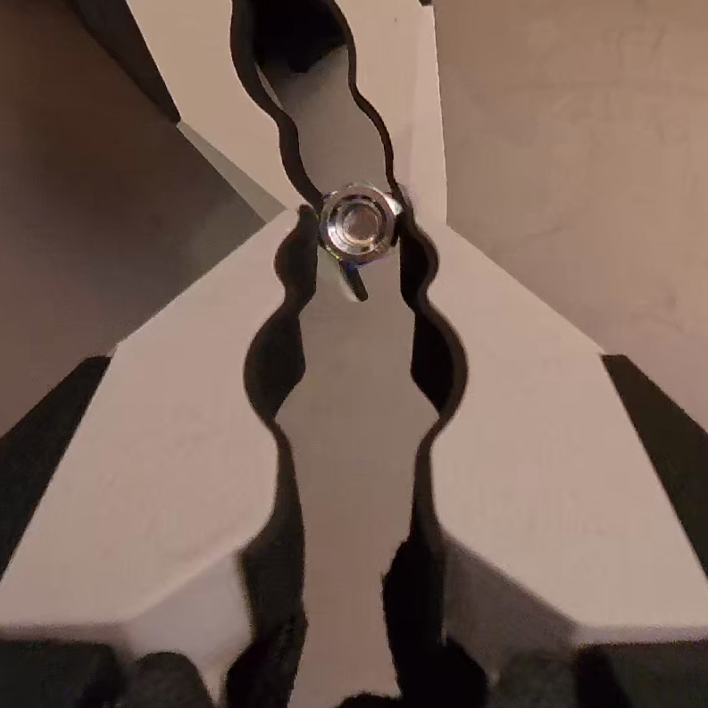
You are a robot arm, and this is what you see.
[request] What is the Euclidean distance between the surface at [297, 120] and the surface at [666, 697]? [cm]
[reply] 25.3 centimeters
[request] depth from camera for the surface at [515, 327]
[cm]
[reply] 10.0 centimeters
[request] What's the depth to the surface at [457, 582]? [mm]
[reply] 73 millimeters
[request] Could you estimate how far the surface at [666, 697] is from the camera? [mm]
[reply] 61 millimeters
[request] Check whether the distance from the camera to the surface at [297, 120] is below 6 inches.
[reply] nope
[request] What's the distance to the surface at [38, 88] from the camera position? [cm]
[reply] 28.3 centimeters
